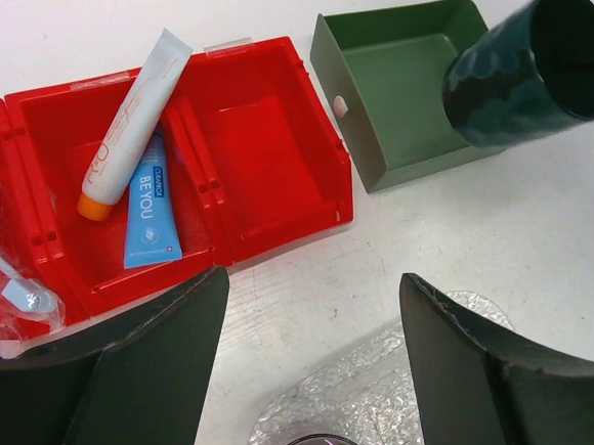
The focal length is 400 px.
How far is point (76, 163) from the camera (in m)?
0.375
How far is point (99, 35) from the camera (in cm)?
42.3
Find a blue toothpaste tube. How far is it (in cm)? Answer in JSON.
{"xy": [151, 239], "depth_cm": 33.1}
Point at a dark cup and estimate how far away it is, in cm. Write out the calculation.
Location: (510, 93)
Opposite edges: (505, 19), (549, 134)
Size in the image = √((549 - 505)² + (134 - 19)²) = 123 px
Physical size ≈ 7.8 cm
Depth = focal length × physical size / size in the image = 400 × 7.8 / 123 = 25.4 cm
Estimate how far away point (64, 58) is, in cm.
40.7
